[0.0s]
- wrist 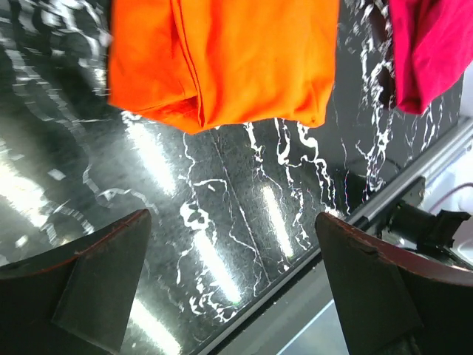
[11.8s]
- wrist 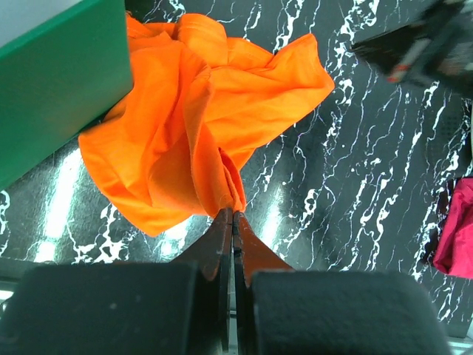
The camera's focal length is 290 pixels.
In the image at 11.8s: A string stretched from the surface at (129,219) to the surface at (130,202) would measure 36mm.
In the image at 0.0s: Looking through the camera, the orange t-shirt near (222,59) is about 236mm away.
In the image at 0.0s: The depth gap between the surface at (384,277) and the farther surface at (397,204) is 456mm.
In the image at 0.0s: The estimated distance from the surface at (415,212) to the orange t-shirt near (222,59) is 460mm.
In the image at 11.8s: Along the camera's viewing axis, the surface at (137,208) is 357mm out.
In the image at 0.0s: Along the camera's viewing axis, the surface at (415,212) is 512mm out.
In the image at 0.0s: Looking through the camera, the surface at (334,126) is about 380mm away.
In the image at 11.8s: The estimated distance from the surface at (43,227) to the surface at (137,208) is 125mm.
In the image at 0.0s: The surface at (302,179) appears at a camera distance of 380mm.
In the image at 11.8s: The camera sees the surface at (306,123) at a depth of 462mm.
